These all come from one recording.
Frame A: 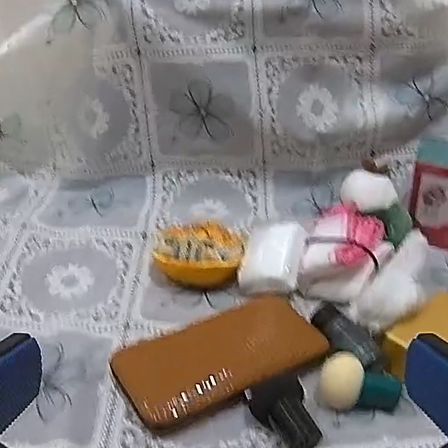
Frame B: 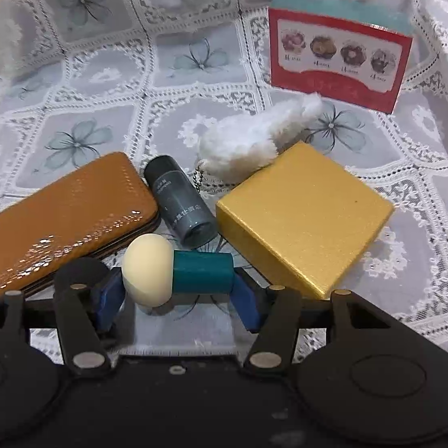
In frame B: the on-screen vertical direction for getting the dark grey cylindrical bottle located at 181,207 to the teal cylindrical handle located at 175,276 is down
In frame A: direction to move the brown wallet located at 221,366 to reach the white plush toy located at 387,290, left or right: right
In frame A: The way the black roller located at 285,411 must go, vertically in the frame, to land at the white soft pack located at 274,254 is up.
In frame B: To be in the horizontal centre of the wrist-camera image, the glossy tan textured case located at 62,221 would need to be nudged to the right.
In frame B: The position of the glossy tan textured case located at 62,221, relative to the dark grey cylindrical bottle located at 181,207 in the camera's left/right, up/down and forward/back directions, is 8.4 cm to the left, 1.1 cm down and 1.5 cm forward.
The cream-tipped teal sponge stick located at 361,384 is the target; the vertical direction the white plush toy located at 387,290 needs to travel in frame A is down.
